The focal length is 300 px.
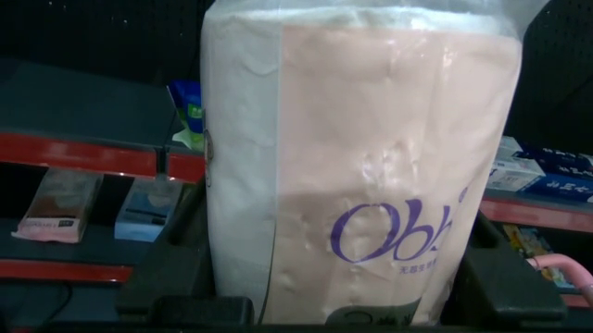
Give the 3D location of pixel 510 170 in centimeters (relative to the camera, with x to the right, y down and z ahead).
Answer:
(36.5, 0.1, 51.0)

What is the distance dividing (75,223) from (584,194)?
1075 millimetres

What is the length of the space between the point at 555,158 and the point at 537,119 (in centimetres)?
30.7

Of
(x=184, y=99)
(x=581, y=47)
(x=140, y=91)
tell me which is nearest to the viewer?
(x=184, y=99)

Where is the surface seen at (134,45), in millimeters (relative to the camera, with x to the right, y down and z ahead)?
(-287, -224, 540)

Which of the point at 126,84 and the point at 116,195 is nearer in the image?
the point at 126,84

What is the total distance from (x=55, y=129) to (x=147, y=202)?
393 mm

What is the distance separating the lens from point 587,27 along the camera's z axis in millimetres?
642

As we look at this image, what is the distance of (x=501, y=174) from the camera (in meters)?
0.514

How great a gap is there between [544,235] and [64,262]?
4.726 ft

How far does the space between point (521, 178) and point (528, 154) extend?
8.0 cm

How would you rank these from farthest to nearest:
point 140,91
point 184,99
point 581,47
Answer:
1. point 581,47
2. point 140,91
3. point 184,99

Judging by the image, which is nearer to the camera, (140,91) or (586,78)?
(140,91)

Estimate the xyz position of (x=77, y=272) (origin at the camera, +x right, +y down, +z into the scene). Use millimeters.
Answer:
(-491, 232, 684)

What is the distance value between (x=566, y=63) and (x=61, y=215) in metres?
1.221

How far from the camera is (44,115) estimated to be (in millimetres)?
396

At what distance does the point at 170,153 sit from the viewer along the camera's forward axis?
40.5 centimetres

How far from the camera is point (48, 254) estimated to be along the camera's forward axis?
66.7cm

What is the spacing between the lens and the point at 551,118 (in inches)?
32.55

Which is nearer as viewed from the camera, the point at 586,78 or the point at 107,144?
the point at 107,144

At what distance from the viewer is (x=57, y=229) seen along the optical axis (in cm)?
67.1

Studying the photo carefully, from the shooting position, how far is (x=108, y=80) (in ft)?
1.548

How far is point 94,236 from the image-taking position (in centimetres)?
70.7
